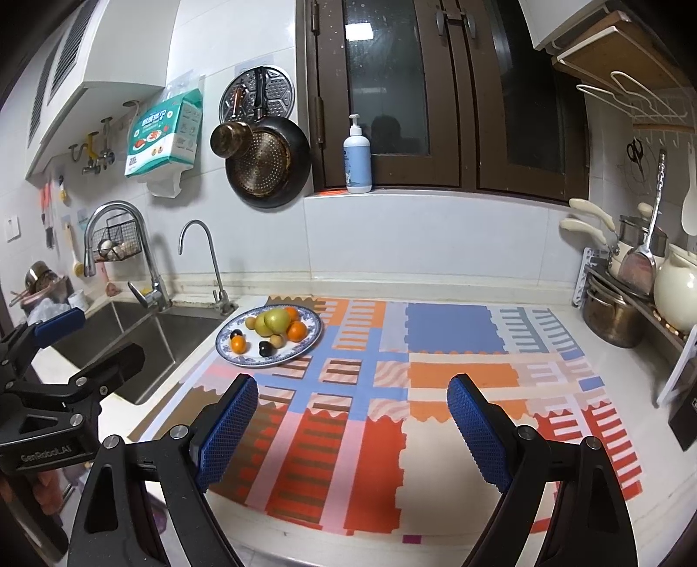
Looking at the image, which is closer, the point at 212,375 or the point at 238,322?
the point at 212,375

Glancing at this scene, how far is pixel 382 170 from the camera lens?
23.03 inches

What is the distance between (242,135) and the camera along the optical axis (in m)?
0.464

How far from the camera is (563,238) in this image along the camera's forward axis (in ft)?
1.631

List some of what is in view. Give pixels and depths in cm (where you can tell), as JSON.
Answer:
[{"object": "blue-and-white plate", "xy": [305, 345], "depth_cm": 46.8}, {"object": "steel sink", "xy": [144, 340], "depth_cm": 53.5}, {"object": "yellow pear", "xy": [262, 325], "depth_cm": 49.0}, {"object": "white kettle", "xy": [680, 288]}, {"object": "patterned mat", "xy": [436, 393], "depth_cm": 35.9}]

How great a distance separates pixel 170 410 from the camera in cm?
32.7

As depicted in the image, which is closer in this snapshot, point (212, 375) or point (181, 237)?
point (212, 375)

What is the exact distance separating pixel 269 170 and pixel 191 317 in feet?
1.423

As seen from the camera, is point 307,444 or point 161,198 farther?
point 161,198

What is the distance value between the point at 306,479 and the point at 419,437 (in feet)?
0.471

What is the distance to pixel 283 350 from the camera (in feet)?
1.532

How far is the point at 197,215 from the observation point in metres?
0.645

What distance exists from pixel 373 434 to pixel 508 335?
342mm

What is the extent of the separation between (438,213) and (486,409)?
0.533m

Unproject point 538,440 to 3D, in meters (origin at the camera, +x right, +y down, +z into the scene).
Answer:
(0.060, 0.045, 0.063)

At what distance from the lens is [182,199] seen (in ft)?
2.063

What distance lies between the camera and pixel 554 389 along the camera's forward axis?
0.321 m

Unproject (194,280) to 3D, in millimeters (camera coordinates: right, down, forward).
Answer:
(-495, -62, 738)
